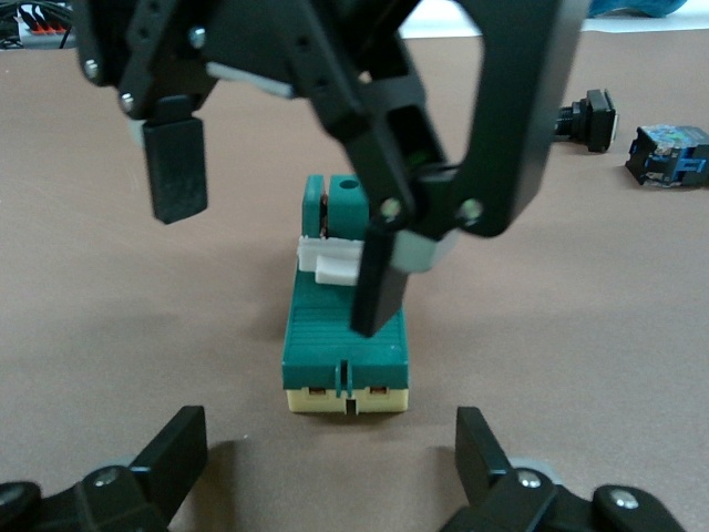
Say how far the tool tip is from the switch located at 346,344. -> 42 mm
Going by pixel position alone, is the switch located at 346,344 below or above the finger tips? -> above
